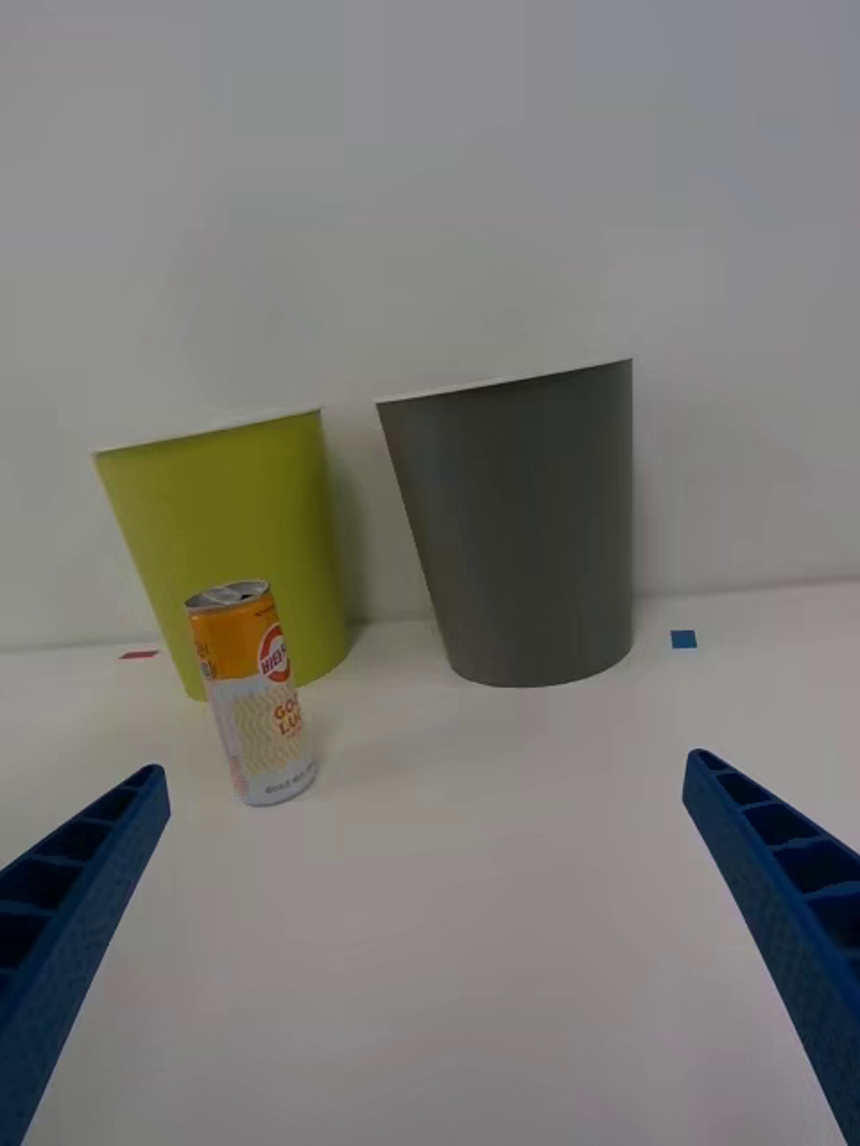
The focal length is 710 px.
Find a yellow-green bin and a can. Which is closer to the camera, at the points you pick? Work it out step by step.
Yellow-green bin: at (224, 538), depth ≈ 55.2 cm
Can: at (255, 717), depth ≈ 41.7 cm
Compare the depths: 41.7 < 55.2
Answer: can
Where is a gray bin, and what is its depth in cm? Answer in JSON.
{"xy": [522, 530], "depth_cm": 49.1}
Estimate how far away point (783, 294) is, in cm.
57.7
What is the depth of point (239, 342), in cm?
68.3
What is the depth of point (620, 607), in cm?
54.7
